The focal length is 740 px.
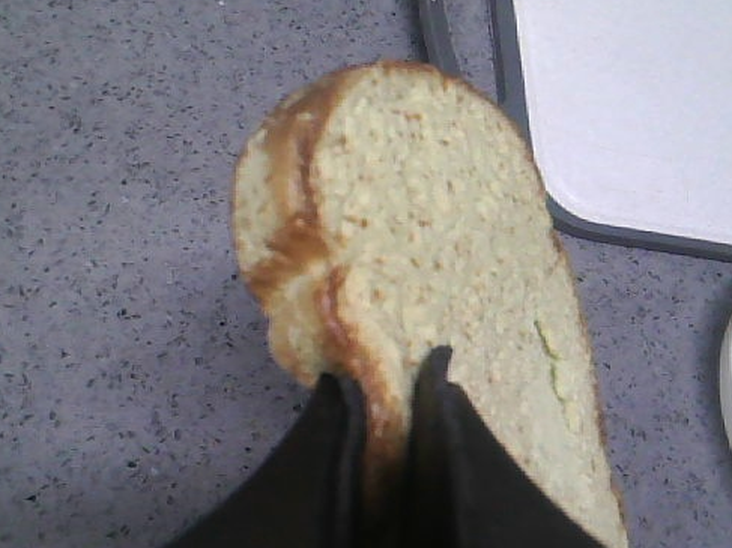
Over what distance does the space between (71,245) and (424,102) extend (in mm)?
164

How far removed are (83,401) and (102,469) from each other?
0.02 meters

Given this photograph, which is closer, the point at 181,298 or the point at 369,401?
the point at 369,401

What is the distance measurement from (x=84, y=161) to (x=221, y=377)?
0.10 m

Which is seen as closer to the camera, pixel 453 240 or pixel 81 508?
pixel 453 240

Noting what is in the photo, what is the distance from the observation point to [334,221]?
123 millimetres

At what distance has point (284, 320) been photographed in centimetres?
12.6

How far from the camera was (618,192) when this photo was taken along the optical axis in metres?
0.35

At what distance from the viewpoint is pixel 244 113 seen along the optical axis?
0.32 metres

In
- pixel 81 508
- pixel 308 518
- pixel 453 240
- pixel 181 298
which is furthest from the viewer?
pixel 181 298

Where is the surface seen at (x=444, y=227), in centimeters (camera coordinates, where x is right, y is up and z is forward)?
(1.5, 0.9, 14.4)

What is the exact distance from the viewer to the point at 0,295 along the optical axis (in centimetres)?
25.0

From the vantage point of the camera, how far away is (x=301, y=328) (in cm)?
12.3

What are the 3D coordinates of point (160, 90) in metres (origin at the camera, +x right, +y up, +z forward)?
(-0.085, 0.076, 0.309)

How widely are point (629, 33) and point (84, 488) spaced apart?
0.36 meters

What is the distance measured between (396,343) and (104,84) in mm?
228

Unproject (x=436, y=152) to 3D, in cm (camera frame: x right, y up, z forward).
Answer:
(1.4, 2.5, 15.0)

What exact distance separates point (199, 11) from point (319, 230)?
0.824 feet

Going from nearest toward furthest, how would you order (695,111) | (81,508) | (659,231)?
1. (81,508)
2. (659,231)
3. (695,111)

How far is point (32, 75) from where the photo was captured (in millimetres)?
295

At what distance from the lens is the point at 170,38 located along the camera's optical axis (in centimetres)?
32.4

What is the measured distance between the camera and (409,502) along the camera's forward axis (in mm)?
110

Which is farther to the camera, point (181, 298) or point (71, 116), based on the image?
point (71, 116)
